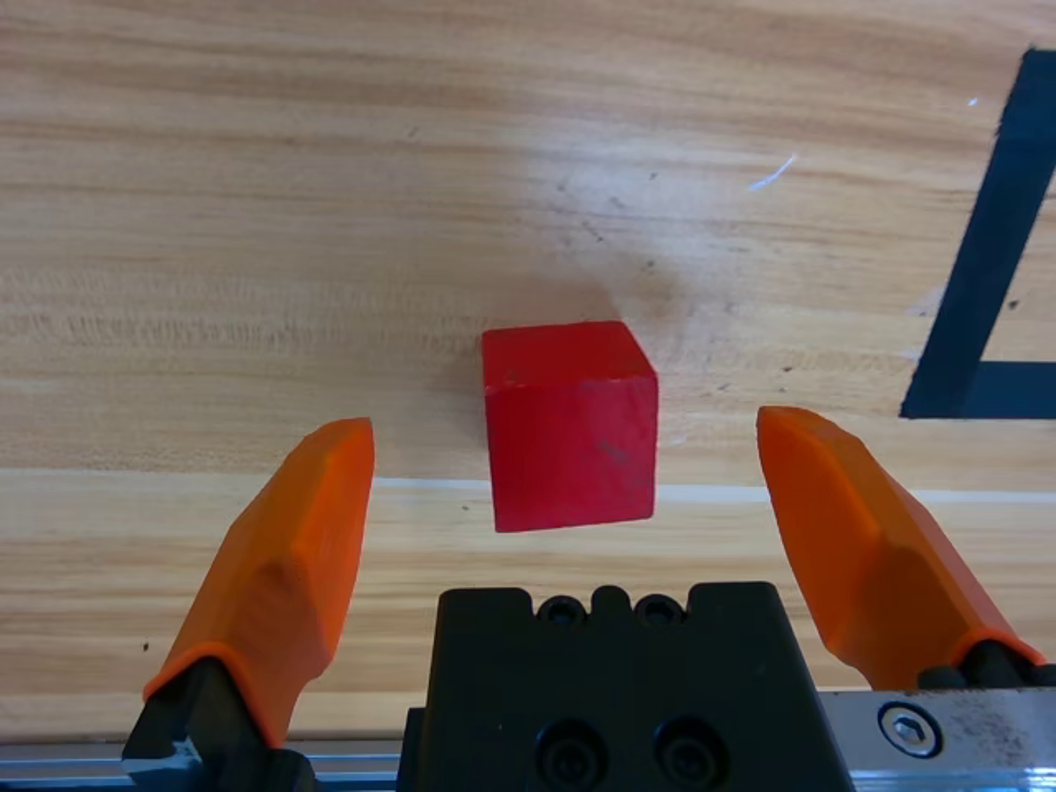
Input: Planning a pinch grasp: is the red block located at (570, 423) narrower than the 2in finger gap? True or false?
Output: True.
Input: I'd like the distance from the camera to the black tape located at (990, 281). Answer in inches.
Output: 7.4in.
